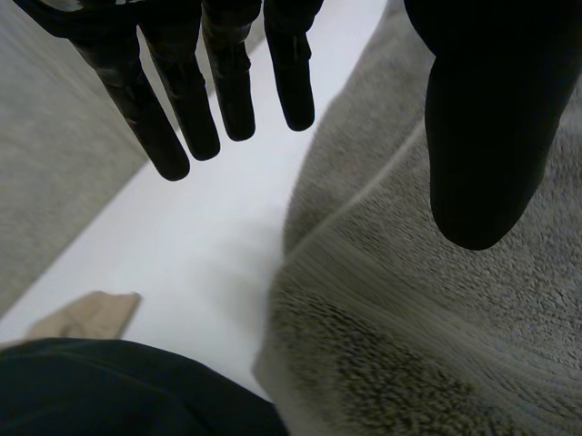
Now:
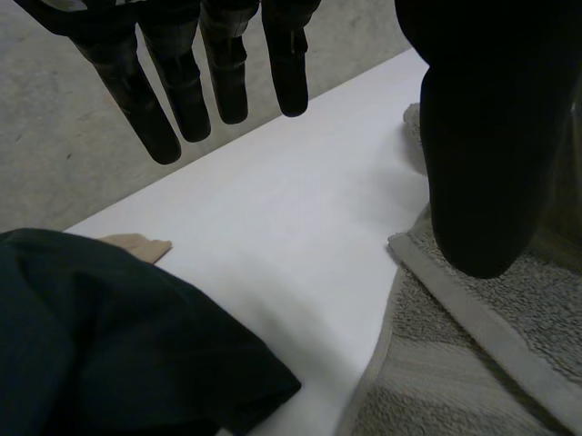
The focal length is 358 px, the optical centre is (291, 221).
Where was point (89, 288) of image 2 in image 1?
out of view
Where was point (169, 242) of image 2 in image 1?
[135, 294]
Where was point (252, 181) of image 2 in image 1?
[209, 182]
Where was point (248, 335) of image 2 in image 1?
[272, 425]
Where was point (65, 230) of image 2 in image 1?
[16, 305]
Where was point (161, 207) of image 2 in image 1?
[114, 245]
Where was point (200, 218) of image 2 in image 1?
[162, 249]
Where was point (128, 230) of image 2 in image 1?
[85, 286]
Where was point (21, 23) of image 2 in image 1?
out of view
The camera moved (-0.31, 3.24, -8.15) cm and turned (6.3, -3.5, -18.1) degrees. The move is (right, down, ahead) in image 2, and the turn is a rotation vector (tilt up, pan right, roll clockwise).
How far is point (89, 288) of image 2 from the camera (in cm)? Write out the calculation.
Match in image 1: out of view, so can't triangulate
Depth ≈ 22.5 cm
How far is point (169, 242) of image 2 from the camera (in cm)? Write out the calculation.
Match in image 1: (135, 294)
Lens distortion: small
Corrected for the turn = (135, 294) rotated by (-6.3, 3.5, 18.1) degrees = (136, 284)
Shift in y = 284 - 242 = 42 px
Pixels from centre = 284 - 221 = 63 px
Depth = (focal length * move down - pixels from centre * move ahead) / shift = (358 * 3.24 - 63 * (-8.15)) / 42 = (1159.92 - (-513.45)) / 42 = 1673.37 / 42 = 39.8 cm
